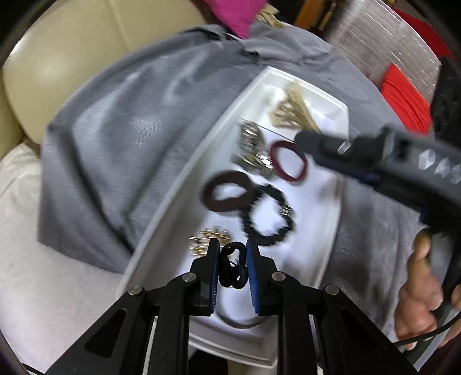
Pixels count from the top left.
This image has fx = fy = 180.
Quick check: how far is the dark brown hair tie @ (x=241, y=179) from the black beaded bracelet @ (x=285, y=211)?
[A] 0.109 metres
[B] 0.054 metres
[B]
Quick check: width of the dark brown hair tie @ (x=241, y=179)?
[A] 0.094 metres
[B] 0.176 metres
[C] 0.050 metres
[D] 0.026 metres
[C]
